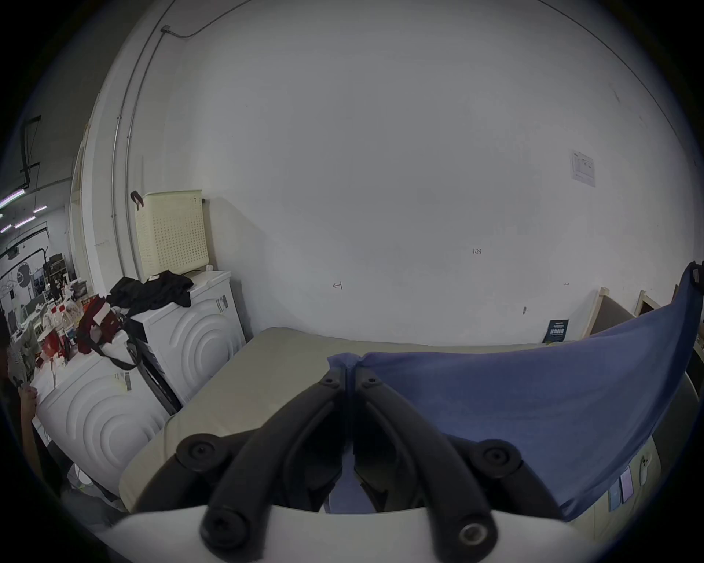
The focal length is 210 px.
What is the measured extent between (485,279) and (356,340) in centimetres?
70.6

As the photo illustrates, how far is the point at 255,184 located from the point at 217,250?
50.1 centimetres

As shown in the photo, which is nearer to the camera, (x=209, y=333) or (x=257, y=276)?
(x=209, y=333)

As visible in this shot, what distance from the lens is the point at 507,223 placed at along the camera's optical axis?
71.7cm

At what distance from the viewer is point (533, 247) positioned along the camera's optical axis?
2.337ft

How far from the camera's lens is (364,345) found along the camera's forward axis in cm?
97.5

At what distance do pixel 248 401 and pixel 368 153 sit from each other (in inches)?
42.38

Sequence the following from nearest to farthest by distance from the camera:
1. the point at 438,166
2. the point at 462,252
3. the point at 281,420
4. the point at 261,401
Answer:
the point at 281,420, the point at 261,401, the point at 438,166, the point at 462,252

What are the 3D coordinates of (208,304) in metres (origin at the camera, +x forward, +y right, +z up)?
(0.844, -0.694, -0.104)

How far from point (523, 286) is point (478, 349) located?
1.242 feet

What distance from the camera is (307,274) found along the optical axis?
1.011 m

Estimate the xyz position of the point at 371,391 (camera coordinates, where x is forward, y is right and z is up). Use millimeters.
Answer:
(83, 8, -48)

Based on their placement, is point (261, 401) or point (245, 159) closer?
point (261, 401)

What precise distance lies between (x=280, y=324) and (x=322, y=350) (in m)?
0.379

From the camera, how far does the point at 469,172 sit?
0.692 meters

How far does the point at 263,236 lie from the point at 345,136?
630 millimetres

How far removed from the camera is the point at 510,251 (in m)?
0.752

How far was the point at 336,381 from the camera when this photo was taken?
0.092 meters

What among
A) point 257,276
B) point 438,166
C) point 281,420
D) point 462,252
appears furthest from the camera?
point 257,276

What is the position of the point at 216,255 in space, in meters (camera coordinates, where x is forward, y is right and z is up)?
(1.121, -0.854, 0.168)

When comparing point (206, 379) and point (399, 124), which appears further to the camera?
point (206, 379)

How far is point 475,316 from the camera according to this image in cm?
88.5

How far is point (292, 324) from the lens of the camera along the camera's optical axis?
1.138 metres
